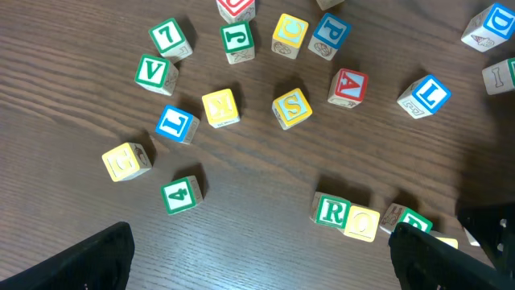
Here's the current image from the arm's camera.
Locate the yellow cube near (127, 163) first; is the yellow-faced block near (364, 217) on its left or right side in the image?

right

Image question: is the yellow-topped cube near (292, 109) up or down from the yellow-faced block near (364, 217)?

up

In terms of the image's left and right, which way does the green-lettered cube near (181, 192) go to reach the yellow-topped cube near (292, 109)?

right

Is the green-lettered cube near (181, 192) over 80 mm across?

no

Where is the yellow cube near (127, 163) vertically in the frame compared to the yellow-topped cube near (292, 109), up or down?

down

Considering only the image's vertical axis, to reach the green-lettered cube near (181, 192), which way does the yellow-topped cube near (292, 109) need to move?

down

